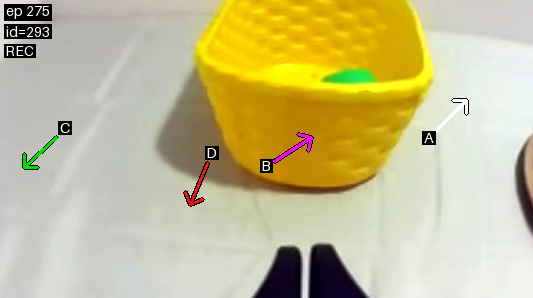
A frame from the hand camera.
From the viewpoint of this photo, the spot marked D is 15.6 inches away.
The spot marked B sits 14.2 inches from the camera.
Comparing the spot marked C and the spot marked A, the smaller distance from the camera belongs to the spot marked C.
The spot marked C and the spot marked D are 7.5 inches apart.
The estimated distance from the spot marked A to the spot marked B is 11.1 inches.
